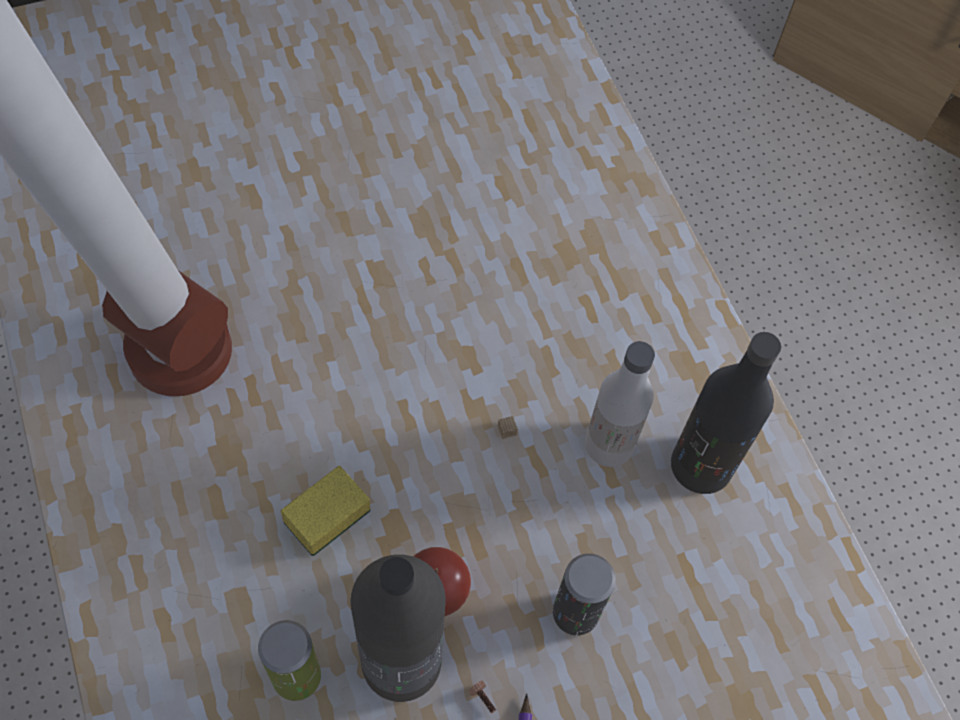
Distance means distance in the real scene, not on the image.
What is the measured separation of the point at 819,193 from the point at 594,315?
140.7 cm

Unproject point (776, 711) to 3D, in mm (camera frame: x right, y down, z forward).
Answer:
(324, 384, 1301)

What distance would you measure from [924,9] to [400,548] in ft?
6.060

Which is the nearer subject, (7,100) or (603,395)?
(7,100)

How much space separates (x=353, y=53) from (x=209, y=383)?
55.9 centimetres

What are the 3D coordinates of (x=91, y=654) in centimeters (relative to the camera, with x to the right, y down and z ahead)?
(-42.3, 32.1, 129.7)

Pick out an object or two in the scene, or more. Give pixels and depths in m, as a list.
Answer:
- cube [507, 427]: 1.426 m

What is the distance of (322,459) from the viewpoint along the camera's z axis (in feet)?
4.645

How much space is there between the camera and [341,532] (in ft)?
4.491

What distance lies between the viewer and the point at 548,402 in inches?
57.66

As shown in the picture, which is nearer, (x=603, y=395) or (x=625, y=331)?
(x=603, y=395)

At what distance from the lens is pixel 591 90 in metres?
1.700

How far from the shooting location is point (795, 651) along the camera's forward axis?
133.3 centimetres

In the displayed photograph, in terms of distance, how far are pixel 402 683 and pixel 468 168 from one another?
2.377 ft

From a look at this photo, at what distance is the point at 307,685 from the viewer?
1.242 m

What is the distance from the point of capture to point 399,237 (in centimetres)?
156.8

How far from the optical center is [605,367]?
1.491 m
